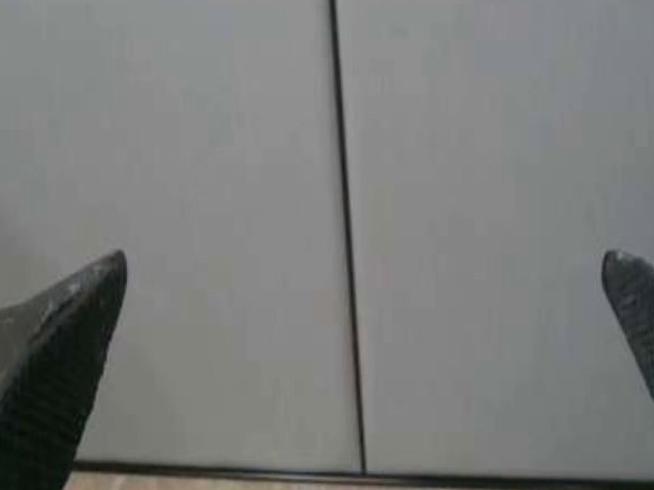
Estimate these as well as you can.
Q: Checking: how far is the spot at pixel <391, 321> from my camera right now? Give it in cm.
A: 66.6 centimeters.
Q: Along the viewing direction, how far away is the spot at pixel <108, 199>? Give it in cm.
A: 67.2 centimeters.
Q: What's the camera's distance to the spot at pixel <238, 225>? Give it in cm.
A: 65.5 centimeters.
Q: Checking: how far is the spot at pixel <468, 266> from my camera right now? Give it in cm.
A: 62.6 centimeters.
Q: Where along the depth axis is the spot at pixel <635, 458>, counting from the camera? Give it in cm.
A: 67.6 centimeters.
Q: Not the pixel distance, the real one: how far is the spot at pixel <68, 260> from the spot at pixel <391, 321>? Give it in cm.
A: 43.0 centimeters.
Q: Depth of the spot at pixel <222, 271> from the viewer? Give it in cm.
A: 68.0 centimeters.
